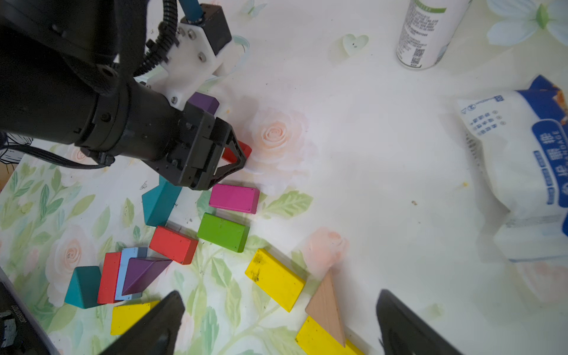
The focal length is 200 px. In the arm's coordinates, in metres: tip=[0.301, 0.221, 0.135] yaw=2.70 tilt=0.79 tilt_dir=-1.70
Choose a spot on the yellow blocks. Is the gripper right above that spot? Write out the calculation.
Yellow blocks: pixel (275, 280)
Going straight down, the gripper lands at: (314, 271)
Error right in the image ≈ -0.038 m
Error up in the image ≈ -0.008 m
Image right, in the arm's axes = (cos(yaw), sin(yaw)) = (cos(2.70), sin(2.70)) = (-0.904, 0.427)
Image up, in the arm's axes = (-sin(yaw), cos(yaw)) = (-0.427, -0.904)
Move = error right × image right + error up × image up = -0.038 × (-0.904, 0.427) + (-0.008) × (-0.427, -0.904) = (0.038, -0.009) m
Goal = tip + move = (0.301, 0.221) + (0.038, -0.009) = (0.339, 0.212) m
Distance to move = √(0.038² + (-0.009)²) = 0.039 m
Lined up (within 0.02 m)? 0.039 ≥ 0.02, so no
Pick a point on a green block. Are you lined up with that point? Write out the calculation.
Green block: pixel (222, 231)
Going straight down, the gripper lands at: (314, 271)
Error right in the image ≈ -0.104 m
Error up in the image ≈ 0.038 m
Image right, in the arm's axes = (cos(yaw), sin(yaw)) = (cos(2.70), sin(2.70)) = (-0.904, 0.427)
Image up, in the arm's axes = (-sin(yaw), cos(yaw)) = (-0.427, -0.904)
Move = error right × image right + error up × image up = -0.104 × (-0.904, 0.427) + 0.038 × (-0.427, -0.904) = (0.078, -0.079) m
Goal = tip + move = (0.301, 0.221) + (0.078, -0.079) = (0.379, 0.142) m
Distance to move = √(0.078² + (-0.079)²) = 0.111 m
Lined up (within 0.02 m)? 0.111 ≥ 0.02, so no
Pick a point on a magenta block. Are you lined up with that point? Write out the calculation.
Magenta block: pixel (233, 198)
Going straight down, the gripper lands at: (314, 271)
Error right in the image ≈ -0.093 m
Error up in the image ≈ 0.075 m
Image right, in the arm's axes = (cos(yaw), sin(yaw)) = (cos(2.70), sin(2.70)) = (-0.904, 0.427)
Image up, in the arm's axes = (-sin(yaw), cos(yaw)) = (-0.427, -0.904)
Move = error right × image right + error up × image up = -0.093 × (-0.904, 0.427) + 0.075 × (-0.427, -0.904) = (0.052, -0.108) m
Goal = tip + move = (0.301, 0.221) + (0.052, -0.108) = (0.353, 0.113) m
Distance to move = √(0.052² + (-0.108)²) = 0.120 m
Lined up (within 0.02 m)? 0.120 ≥ 0.02, so no
